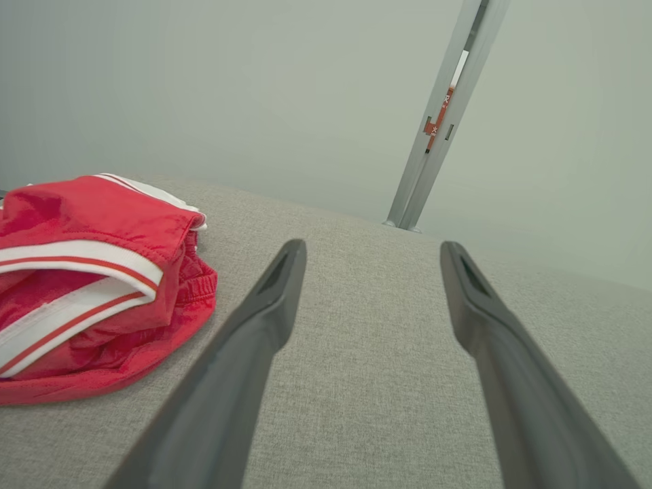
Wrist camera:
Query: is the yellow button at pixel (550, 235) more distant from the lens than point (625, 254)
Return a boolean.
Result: No yellow button in view, so I can't say.
Query: Along the viewing direction, how far away is the garment at pixel (61, 285)? Answer in a sentence.
Result: The garment at pixel (61, 285) lies at roughly 7.6 inches from the camera.
